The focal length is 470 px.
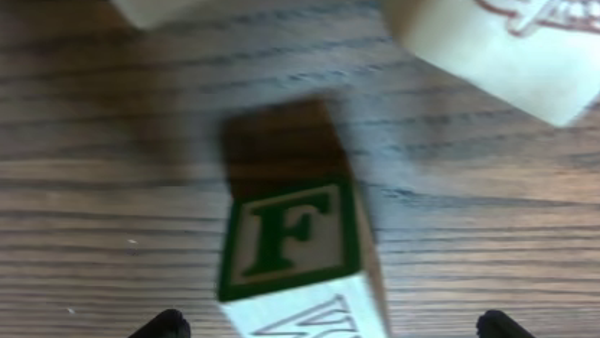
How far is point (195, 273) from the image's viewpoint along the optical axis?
130 millimetres

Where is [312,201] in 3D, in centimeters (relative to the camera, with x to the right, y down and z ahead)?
(0.3, 0.7, 10.3)

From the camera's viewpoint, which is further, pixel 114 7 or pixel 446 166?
pixel 446 166

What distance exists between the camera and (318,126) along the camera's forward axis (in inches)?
3.91

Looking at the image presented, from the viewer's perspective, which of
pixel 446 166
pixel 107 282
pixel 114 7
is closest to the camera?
pixel 114 7

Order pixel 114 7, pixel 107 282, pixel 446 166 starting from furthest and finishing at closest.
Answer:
pixel 107 282, pixel 446 166, pixel 114 7

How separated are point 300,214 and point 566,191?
66 millimetres

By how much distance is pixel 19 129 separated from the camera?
0.100 m

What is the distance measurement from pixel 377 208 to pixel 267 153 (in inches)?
1.22

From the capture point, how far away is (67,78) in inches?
3.64

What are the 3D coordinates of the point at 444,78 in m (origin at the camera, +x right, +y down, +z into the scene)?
(0.029, -0.018, 0.092)

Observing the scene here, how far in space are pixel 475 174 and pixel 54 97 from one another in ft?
0.301

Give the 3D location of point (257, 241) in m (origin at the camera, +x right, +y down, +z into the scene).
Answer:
(-0.009, 0.015, 0.098)

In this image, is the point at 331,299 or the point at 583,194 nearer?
the point at 331,299

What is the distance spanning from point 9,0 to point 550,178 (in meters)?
0.117

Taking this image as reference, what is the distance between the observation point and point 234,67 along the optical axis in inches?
3.57

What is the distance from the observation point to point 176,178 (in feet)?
0.356

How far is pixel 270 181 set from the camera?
0.357 feet

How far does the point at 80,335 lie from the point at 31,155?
0.071 metres

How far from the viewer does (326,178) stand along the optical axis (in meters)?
0.107

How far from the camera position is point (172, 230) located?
4.69 inches

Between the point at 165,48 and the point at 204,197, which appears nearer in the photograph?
the point at 165,48

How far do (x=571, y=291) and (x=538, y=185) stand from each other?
0.160 feet
